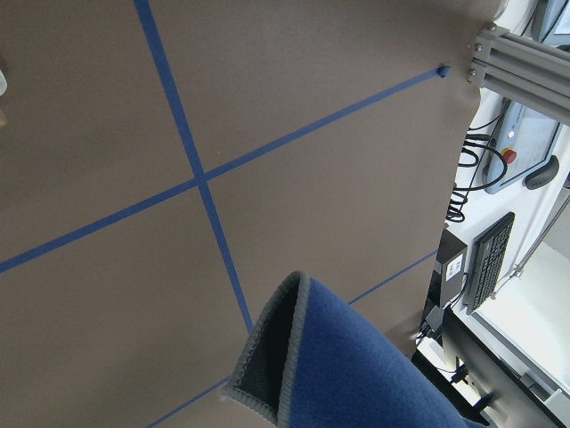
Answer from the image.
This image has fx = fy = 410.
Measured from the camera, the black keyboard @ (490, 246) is 117.5 cm away.
